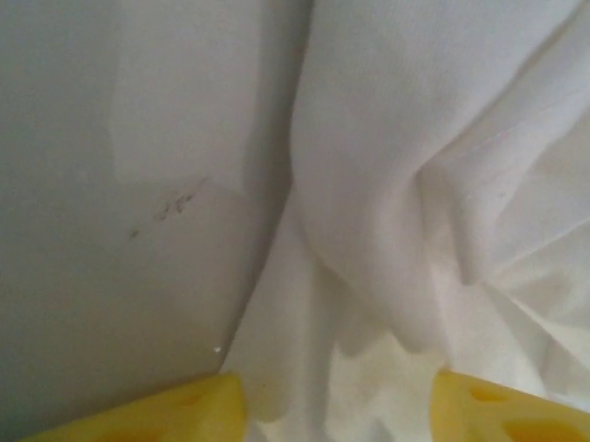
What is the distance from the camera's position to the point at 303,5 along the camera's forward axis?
0.074 m

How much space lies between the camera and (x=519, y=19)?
80 mm

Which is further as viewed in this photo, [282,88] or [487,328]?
[487,328]

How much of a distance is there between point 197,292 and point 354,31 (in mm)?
50

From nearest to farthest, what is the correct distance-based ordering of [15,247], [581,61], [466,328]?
[15,247] → [581,61] → [466,328]

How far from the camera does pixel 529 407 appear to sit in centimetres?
7.1

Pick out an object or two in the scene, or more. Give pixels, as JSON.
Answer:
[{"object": "shirt", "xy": [479, 120]}]

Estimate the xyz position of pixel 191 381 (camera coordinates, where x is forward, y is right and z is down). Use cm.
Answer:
(8.5, -1.9, 2.9)

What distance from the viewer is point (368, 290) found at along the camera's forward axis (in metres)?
0.086

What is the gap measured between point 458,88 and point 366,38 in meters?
0.018

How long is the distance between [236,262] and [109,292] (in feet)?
0.068

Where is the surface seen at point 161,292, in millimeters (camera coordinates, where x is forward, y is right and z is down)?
(77, -22, 12)

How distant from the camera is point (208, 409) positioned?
0.252ft

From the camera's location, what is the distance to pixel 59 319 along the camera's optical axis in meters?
0.071

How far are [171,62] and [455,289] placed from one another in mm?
72

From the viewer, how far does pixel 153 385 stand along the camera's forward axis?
0.267 ft

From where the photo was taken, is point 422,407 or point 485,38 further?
point 422,407

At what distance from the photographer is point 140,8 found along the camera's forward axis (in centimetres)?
6.4
